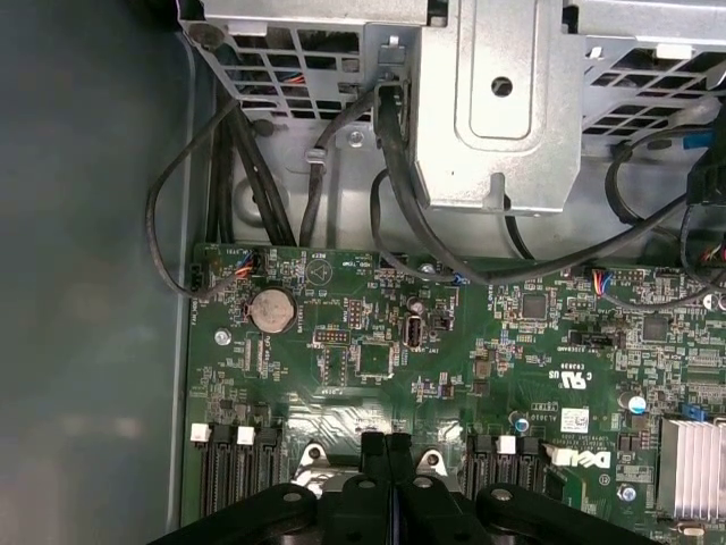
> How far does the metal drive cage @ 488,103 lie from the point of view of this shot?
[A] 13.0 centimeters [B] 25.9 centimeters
[A] 13.0 centimeters
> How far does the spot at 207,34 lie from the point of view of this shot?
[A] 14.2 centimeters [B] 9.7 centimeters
[A] 14.2 centimeters
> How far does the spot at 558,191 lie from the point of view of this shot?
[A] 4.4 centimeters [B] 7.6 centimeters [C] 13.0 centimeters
[C] 13.0 centimeters
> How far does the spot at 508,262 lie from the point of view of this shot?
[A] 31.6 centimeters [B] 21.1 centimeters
[B] 21.1 centimeters
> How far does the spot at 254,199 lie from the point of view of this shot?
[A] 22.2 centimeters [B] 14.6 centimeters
[A] 22.2 centimeters
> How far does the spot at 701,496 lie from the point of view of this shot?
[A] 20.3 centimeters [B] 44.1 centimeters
[A] 20.3 centimeters
